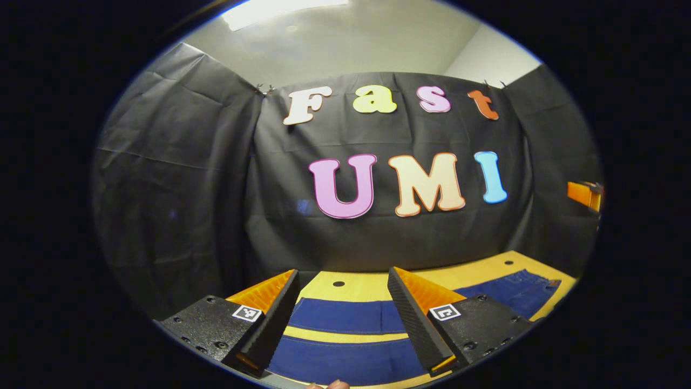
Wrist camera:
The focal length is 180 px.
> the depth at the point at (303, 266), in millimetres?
That's 875 mm.
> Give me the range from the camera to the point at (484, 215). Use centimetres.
I'd estimate 66.2 cm.
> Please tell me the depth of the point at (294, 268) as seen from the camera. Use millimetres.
876 mm.
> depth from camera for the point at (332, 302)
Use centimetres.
The point at (332, 302) sits about 52.7 cm away.
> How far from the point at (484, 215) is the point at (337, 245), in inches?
~30.3 in
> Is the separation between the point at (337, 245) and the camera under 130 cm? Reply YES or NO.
YES.
